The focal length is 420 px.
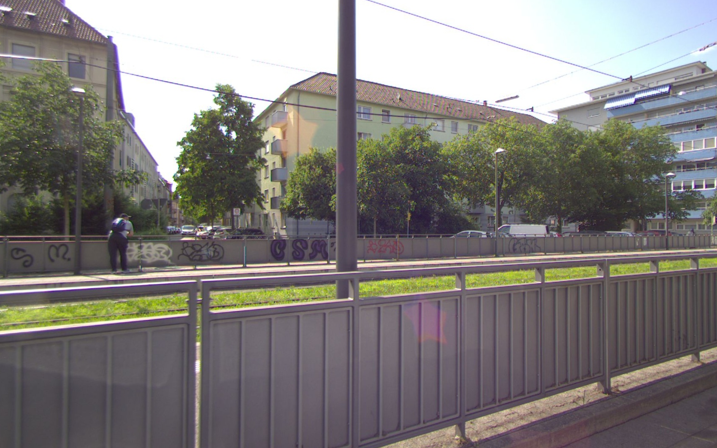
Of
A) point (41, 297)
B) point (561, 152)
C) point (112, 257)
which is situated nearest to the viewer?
point (41, 297)

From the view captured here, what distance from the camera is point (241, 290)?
31.7ft

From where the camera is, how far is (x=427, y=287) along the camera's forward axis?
9.73 meters

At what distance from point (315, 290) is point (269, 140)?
40.5m

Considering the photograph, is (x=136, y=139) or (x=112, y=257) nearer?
(x=112, y=257)

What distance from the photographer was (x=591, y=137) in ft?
136

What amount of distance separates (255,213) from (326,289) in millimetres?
43962

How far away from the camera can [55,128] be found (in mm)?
18415

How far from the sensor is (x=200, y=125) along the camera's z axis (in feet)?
130

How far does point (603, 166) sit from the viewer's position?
39.1 metres

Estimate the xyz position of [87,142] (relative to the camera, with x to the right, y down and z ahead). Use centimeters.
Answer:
(-1134, -328, 1789)

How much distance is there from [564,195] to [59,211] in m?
37.3

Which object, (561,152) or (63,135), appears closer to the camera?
(63,135)

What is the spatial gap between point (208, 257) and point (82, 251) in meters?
3.12

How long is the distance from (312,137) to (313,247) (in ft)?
94.7

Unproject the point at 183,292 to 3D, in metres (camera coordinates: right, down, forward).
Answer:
(-3.92, 1.48, 9.53)

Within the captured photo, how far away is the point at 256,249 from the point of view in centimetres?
1337

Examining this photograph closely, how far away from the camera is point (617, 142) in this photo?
42233 mm

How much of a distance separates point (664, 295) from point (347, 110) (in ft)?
10.7

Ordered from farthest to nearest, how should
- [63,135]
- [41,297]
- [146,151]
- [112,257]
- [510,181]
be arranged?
[146,151]
[510,181]
[63,135]
[112,257]
[41,297]

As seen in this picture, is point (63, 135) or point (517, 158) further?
point (517, 158)

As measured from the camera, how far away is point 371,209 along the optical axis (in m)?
23.5

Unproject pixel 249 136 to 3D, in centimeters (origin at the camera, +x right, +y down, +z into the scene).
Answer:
(-1072, -830, 4146)
